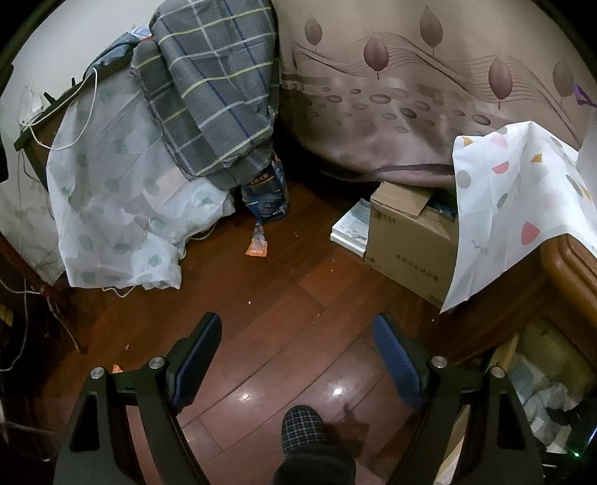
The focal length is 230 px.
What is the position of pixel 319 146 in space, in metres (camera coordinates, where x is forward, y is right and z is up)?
(0.659, 0.070, 0.333)

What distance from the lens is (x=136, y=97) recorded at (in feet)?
1.430

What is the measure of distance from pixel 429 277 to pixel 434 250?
8.7 centimetres

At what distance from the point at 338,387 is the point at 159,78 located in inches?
36.97

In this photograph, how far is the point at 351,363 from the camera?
19.12 inches

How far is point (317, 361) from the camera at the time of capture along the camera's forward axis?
0.503m

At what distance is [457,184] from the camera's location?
1.030ft

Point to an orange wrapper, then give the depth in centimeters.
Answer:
(258, 246), 74.9 centimeters

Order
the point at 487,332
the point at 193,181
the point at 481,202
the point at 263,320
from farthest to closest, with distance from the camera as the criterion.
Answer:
the point at 193,181 → the point at 263,320 → the point at 481,202 → the point at 487,332

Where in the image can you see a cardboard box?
[410,238]

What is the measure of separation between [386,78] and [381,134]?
0.148m

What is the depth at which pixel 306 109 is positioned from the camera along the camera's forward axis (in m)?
0.585

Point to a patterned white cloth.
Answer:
(514, 208)

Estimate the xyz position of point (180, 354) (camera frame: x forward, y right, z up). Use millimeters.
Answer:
(77, -47, -40)

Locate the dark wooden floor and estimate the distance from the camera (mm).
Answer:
[261,305], 621 mm

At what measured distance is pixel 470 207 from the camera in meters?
0.300

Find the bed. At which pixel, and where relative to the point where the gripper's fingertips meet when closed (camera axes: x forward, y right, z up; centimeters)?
(410, 111), offset (27.2, 25.6, 35.7)

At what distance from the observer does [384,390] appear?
42.9 centimetres

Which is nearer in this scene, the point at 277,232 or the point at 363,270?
the point at 363,270

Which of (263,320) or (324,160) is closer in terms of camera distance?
(263,320)

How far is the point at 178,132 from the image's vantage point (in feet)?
1.886

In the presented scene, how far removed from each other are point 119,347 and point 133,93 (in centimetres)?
82.9
